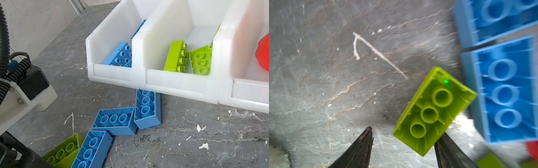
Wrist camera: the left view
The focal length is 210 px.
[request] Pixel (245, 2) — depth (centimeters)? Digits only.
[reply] 23.2
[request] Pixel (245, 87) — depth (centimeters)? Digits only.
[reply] 20.0
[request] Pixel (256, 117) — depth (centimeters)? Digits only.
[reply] 21.8
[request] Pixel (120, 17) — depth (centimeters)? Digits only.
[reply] 40.9
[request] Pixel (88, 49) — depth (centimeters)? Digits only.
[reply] 37.5
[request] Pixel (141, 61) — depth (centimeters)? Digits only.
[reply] 29.1
